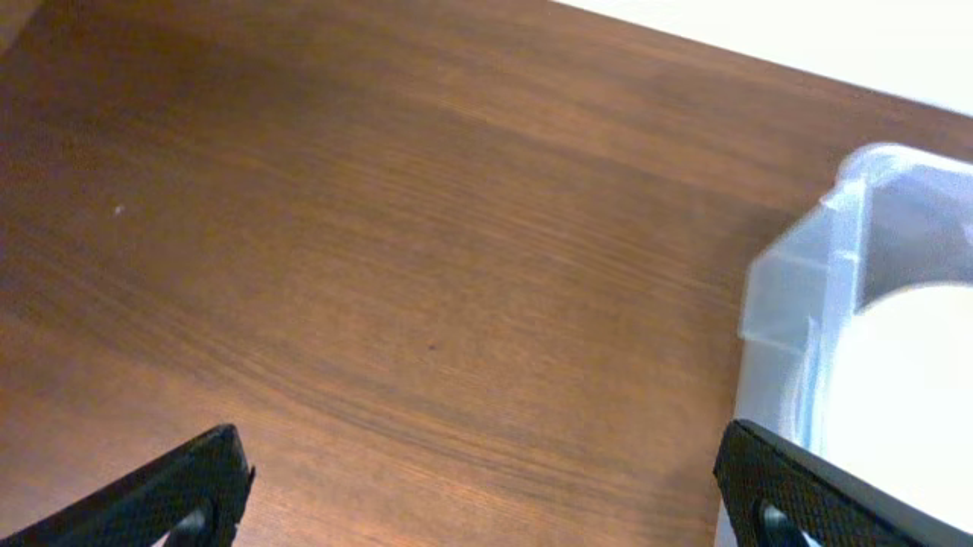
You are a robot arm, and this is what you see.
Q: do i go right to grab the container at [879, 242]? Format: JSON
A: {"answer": true}
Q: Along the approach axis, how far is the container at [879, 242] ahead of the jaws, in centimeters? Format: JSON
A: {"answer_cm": 23.7}
